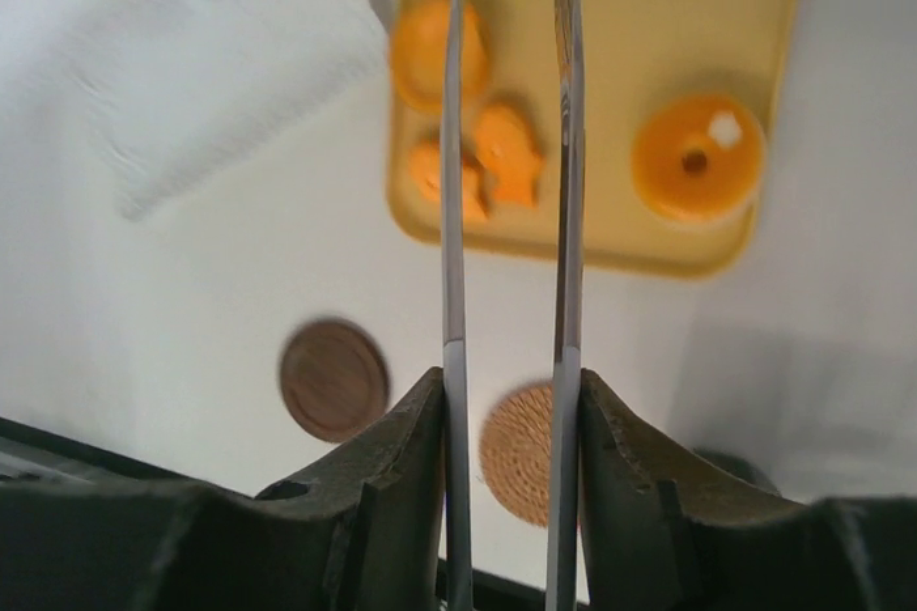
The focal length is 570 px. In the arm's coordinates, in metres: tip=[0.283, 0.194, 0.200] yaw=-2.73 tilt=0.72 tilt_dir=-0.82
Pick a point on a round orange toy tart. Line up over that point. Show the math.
Round orange toy tart: at (697, 151)
Spot straight below the gripper: (608, 274)
Offset right in the picture ≈ 0.045 m
Offset up in the picture ≈ 0.068 m
Picture right, in the arm's axes = (cos(yaw), sin(yaw)) = (cos(-2.73), sin(-2.73)) = (-0.916, -0.400)
Picture up, in the arm's axes = (-sin(yaw), cos(yaw)) = (0.400, -0.916)
Move = offset right × picture right + offset up × picture up = 0.045 × (-0.916, -0.400) + 0.068 × (0.400, -0.916) = (-0.014, -0.080) m
New position = tip + move = (0.283, 0.194) + (-0.014, -0.080) = (0.269, 0.114) m
Length of the move = √((-0.014)² + (-0.080)²) = 0.081 m
Already lined up (within 0.02 m)? 0.081 ≥ 0.02, so no
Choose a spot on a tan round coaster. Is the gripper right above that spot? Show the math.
Tan round coaster: at (517, 424)
Spot straight below the gripper: (608, 274)
Offset right in the picture ≈ -0.054 m
Offset up in the picture ≈ -0.099 m
Picture right, in the arm's axes = (cos(yaw), sin(yaw)) = (cos(-2.73), sin(-2.73)) = (-0.916, -0.400)
Picture up, in the arm's axes = (-sin(yaw), cos(yaw)) = (0.400, -0.916)
Move = offset right × picture right + offset up × picture up = -0.054 × (-0.916, -0.400) + (-0.099) × (0.400, -0.916) = (0.010, 0.112) m
New position = tip + move = (0.283, 0.194) + (0.010, 0.112) = (0.293, 0.306) m
Length of the move = √(0.010² + 0.112²) = 0.112 m
Lined up (within 0.02 m)? 0.112 ≥ 0.02, so no
